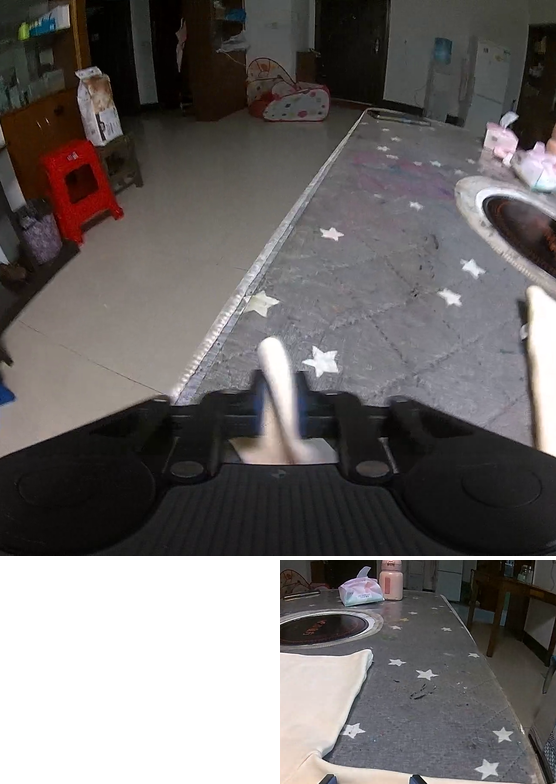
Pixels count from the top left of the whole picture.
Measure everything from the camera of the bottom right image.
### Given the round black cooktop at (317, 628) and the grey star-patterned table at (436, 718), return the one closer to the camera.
the grey star-patterned table

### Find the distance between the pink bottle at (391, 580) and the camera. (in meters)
0.741 m

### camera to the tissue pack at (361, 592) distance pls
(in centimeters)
67.1 cm

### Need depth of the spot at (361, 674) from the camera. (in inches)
11.2 in

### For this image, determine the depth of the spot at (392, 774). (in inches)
6.3 in

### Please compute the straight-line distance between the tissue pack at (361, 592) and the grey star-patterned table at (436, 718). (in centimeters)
54.9 cm

